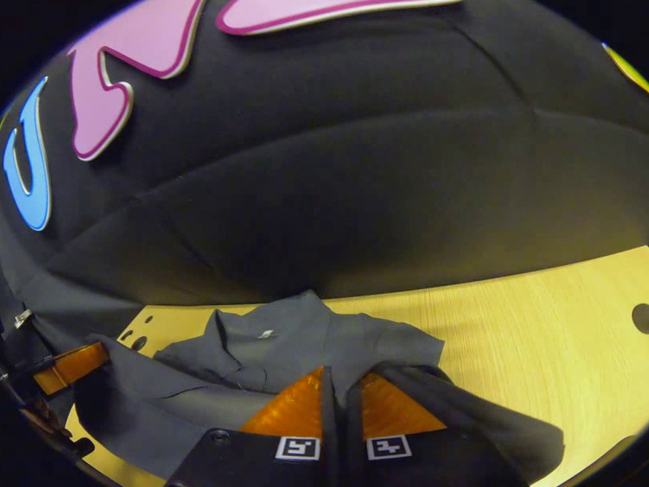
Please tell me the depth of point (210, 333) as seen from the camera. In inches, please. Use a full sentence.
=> From the lens, point (210, 333) is about 13 in away.
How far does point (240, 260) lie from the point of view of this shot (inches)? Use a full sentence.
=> Point (240, 260) is at a depth of 11 in.
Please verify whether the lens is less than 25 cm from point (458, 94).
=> yes
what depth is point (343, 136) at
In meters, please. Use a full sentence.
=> Point (343, 136) appears at a camera distance of 0.16 m.
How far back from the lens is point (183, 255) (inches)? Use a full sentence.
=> The distance from the camera to point (183, 255) is 12 in.
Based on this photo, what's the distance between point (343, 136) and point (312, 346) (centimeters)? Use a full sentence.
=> The actual distance between point (343, 136) and point (312, 346) is close to 25 cm.
